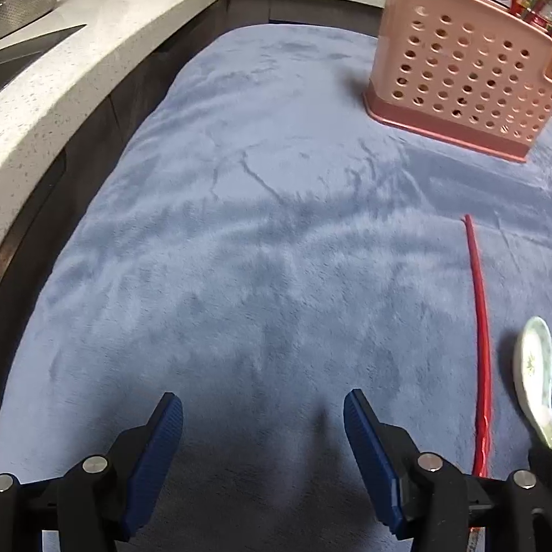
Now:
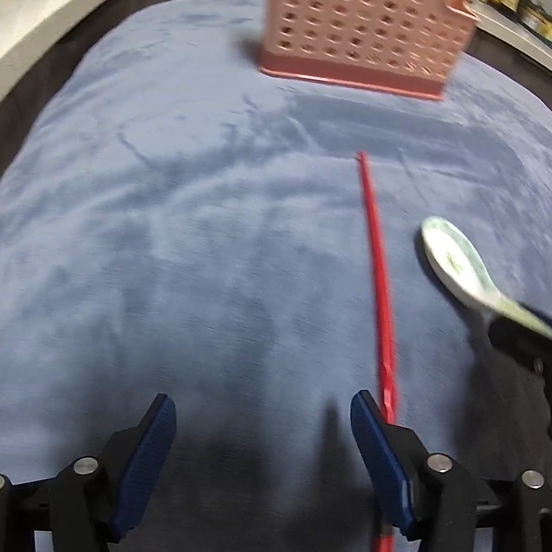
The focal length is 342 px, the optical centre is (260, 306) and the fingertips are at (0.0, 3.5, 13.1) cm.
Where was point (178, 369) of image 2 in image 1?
[315, 410]
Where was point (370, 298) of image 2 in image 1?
[474, 356]
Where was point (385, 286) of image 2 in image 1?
[486, 347]
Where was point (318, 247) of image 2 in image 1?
[435, 305]
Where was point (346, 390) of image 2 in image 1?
[452, 437]
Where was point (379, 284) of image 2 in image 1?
[482, 345]
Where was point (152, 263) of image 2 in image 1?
[291, 304]
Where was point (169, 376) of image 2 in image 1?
[306, 416]
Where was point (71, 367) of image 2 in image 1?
[205, 399]
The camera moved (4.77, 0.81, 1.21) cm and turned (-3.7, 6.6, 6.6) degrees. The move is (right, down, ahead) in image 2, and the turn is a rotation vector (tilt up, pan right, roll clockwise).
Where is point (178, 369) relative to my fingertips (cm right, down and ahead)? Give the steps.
Same point in image 1: (315, 410)
Lens distortion: small
Without the rotation = (315, 410) rotated by (3.7, -6.6, -6.6) degrees = (285, 381)
Disparity in x = 285 - 178 = 107 px
Pixels from centre = 285 - 260 = 25 px
Depth = (focal length · move right - pixels from centre · move ahead) / disparity = (342 · 4.77 - 25 · 1.21) / 107 = (1631.34 - 30.25) / 107 = 1601.09 / 107 = 15.0 cm
Right of the camera = (x - centre x) · depth / focal length = (178 - 260) · 15.0 / 342 = -3.6 cm
Down from the camera = (y - centre y) · depth / focal length = (369 - 306) · 15.0 / 342 = 2.8 cm
From the fingertips = (right, down, depth) - fingertips = (-3.6, 2.8, 15.0) - (0.0, 3.5, 13.1) = (-3.6, -0.7, 1.9) cm
Between the fingers? no
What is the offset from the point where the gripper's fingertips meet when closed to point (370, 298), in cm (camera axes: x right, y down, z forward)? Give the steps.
Same point in image 1: (474, 356)
Lens distortion: too large to triangulate
Depth by eye ≈ 16.5 cm
Right of the camera ≈ 5.5 cm
Down from the camera ≈ -0.4 cm
From the fingertips = (right, down, depth) - fingertips = (5.5, -0.4, 16.5) - (0.0, 3.5, 13.1) = (5.5, -3.9, 3.4) cm
Between the fingers? no
